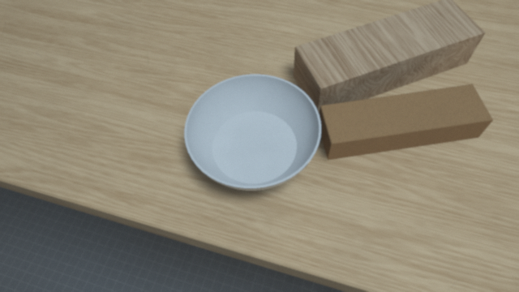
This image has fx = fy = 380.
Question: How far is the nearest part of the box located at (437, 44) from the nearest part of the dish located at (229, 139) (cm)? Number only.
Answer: 1.3

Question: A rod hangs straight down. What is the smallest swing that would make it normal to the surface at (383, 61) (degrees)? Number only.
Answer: 1

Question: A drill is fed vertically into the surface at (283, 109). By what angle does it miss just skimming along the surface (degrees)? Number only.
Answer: 37

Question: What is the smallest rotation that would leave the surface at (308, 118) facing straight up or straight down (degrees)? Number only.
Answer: 63

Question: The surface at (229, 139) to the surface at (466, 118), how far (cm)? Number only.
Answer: 24.1

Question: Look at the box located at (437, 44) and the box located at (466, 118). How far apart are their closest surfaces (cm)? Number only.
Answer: 0.9

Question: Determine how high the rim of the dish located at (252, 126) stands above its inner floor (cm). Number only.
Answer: 3.7

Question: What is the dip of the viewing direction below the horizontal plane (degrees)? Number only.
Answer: 59

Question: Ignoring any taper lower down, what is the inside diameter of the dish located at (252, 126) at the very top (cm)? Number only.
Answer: 12.9

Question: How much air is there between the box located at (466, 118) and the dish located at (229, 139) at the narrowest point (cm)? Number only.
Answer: 0.9

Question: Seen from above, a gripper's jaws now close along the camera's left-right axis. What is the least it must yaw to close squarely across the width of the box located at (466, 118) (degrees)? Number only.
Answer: 86

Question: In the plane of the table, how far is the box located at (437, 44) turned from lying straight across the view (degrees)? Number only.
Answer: 21

